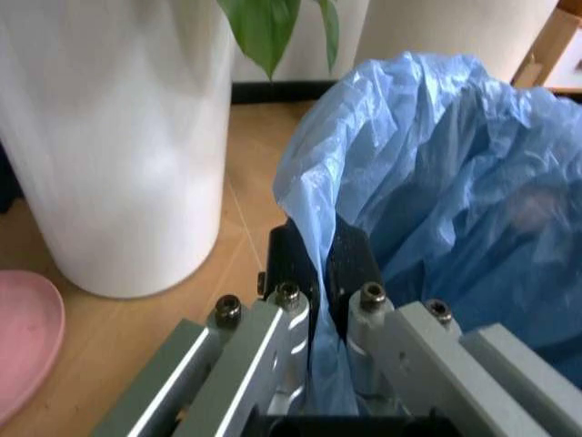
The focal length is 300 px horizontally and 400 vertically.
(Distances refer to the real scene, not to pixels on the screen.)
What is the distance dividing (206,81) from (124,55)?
4.39 inches

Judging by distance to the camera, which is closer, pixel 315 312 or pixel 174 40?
pixel 315 312

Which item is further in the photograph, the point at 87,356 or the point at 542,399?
the point at 87,356

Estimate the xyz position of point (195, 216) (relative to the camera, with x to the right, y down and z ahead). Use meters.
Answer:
(-0.171, -0.003, 0.533)

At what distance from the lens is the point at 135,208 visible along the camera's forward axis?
1.452 ft

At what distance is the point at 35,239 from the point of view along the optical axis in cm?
57.5

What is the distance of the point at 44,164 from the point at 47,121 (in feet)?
0.204

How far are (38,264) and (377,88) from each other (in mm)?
667

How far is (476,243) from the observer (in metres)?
0.197

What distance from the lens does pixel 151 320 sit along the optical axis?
21.17 inches

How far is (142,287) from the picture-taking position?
0.538 meters

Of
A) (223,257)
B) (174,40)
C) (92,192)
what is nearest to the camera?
(174,40)

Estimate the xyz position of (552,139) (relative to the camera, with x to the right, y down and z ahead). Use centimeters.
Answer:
(15.6, -3.5, 17.1)

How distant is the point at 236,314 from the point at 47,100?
38.2 centimetres

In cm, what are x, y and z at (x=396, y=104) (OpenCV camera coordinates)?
(5.6, -4.5, 15.2)

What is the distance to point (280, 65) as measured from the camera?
40.44 inches

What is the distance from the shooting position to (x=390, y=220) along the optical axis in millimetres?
200

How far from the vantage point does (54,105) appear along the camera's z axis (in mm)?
341

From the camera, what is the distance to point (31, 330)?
473 millimetres

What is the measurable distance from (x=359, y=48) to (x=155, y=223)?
64.6 centimetres

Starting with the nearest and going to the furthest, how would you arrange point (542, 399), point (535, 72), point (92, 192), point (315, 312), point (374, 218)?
point (542, 399) < point (315, 312) < point (374, 218) < point (92, 192) < point (535, 72)

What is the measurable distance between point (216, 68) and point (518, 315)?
40.7cm

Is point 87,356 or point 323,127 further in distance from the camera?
point 87,356
